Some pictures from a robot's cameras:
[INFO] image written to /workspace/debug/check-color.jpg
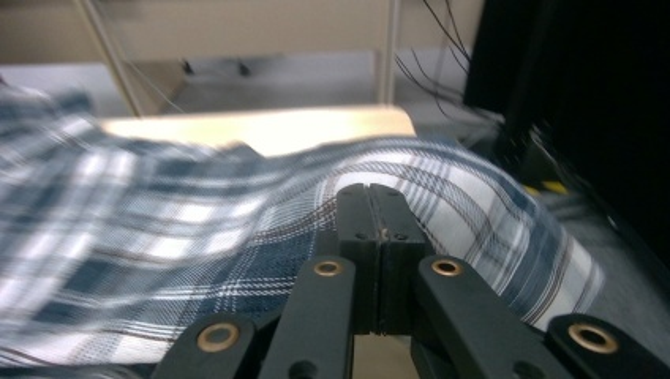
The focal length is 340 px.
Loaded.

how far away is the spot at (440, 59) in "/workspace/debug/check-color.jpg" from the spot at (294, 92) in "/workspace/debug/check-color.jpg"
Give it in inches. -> 35.0 inches
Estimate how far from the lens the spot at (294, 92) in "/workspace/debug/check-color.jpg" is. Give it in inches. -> 76.8 inches
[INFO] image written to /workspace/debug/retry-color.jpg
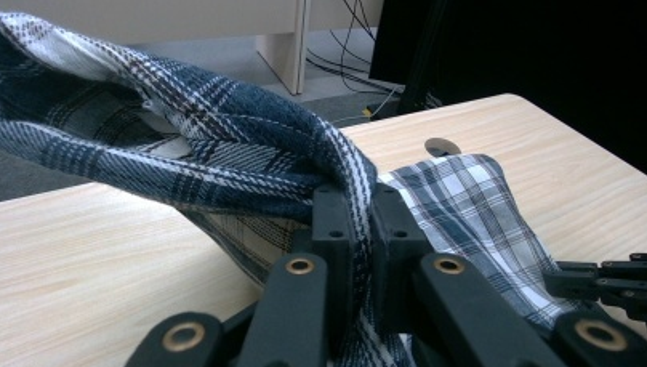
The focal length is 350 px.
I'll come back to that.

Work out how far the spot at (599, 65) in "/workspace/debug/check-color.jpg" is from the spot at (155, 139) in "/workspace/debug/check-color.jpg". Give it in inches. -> 44.8 inches
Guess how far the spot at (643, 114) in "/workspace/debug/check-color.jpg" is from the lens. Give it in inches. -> 34.2 inches
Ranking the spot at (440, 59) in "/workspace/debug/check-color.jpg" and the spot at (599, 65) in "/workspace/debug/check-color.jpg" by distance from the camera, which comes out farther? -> The spot at (440, 59) in "/workspace/debug/check-color.jpg"
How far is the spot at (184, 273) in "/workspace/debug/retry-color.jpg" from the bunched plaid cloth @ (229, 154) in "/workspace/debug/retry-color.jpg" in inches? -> 8.3 inches
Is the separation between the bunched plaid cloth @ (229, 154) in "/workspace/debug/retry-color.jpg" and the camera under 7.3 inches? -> Yep
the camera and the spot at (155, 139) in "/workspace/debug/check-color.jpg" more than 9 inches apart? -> Yep
